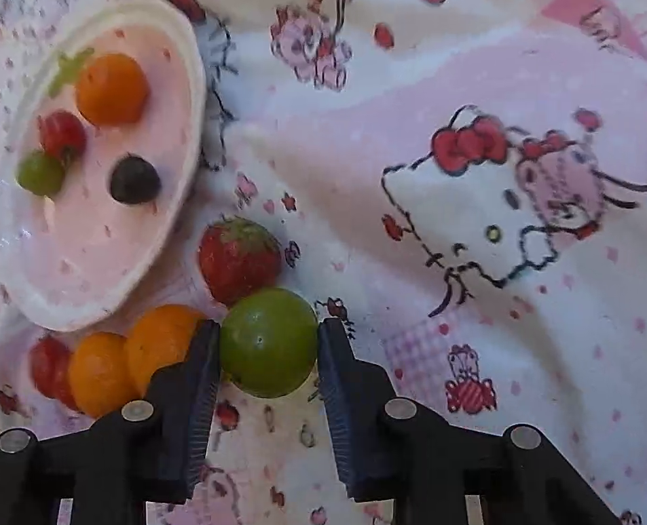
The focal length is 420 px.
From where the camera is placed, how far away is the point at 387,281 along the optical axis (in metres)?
0.134

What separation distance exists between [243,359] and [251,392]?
0.013m

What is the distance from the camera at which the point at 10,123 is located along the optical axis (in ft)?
0.746

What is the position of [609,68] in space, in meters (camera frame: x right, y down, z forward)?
(0.087, -0.053, 0.092)

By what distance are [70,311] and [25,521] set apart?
0.540 feet

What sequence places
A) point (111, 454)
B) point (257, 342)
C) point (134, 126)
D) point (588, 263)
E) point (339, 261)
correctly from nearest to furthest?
point (111, 454) < point (588, 263) < point (257, 342) < point (339, 261) < point (134, 126)

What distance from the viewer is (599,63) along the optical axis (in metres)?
0.096

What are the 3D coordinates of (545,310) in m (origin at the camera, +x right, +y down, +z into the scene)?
(0.061, 0.014, 0.103)

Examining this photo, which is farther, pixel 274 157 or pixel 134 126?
pixel 134 126

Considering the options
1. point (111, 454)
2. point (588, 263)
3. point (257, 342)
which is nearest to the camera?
point (111, 454)

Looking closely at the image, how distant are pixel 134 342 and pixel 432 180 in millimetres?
128

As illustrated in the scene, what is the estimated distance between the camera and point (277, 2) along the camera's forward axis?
6.18 inches

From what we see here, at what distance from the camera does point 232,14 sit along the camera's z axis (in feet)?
0.555

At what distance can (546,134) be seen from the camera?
3.90 inches

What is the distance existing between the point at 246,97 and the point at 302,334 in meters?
0.111

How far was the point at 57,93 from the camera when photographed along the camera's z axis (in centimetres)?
23.0

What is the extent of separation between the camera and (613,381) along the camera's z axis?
0.096 metres

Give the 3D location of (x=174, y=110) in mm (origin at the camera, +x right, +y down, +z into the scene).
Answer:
(-75, -77, 193)

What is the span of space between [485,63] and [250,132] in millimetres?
91

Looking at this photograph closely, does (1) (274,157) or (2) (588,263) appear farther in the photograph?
(1) (274,157)

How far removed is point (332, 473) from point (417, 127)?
11.7 centimetres

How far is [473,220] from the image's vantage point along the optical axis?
0.110m

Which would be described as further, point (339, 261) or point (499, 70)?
point (339, 261)
